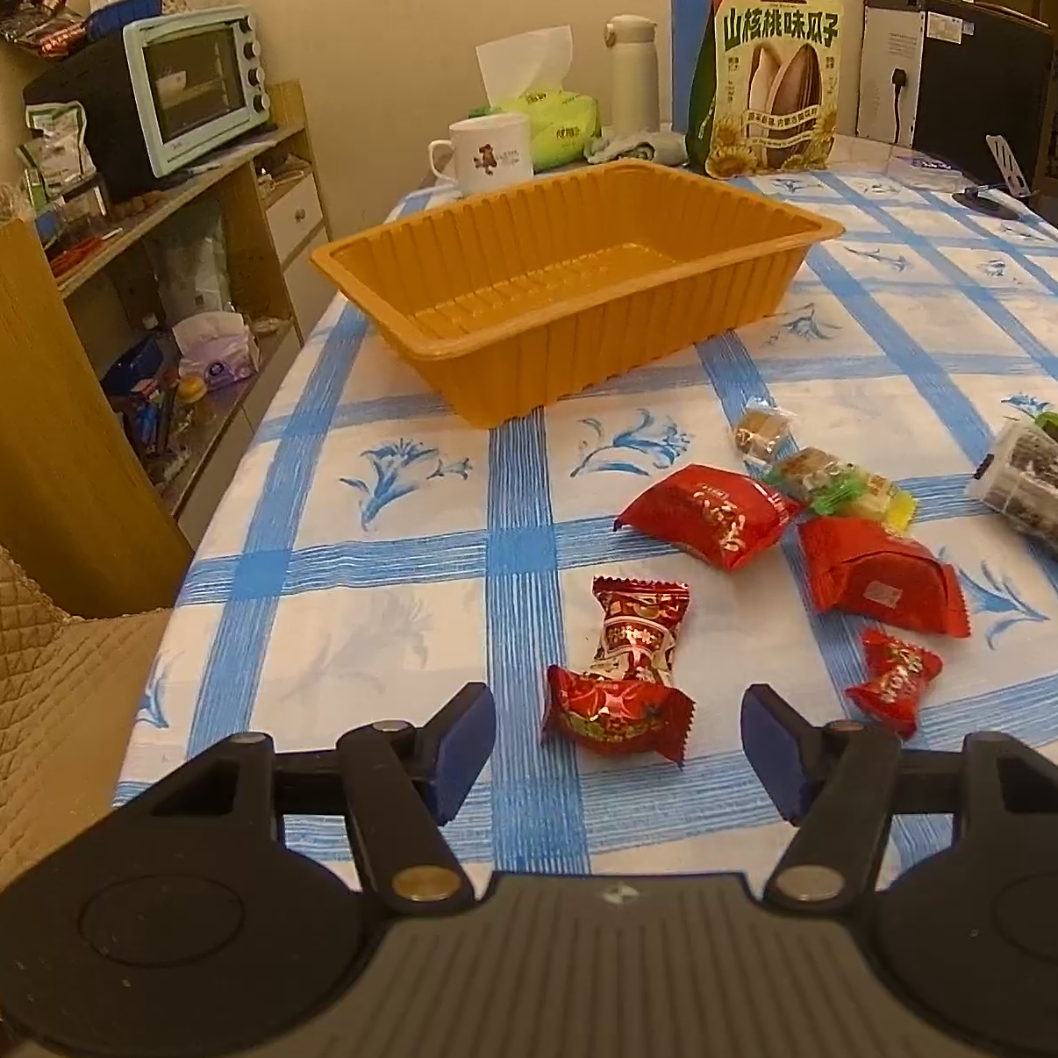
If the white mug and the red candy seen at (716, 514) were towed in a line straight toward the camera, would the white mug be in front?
no

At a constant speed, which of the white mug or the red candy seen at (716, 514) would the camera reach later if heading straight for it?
the white mug

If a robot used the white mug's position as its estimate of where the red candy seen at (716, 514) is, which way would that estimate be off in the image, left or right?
left

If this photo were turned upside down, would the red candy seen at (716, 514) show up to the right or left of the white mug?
left

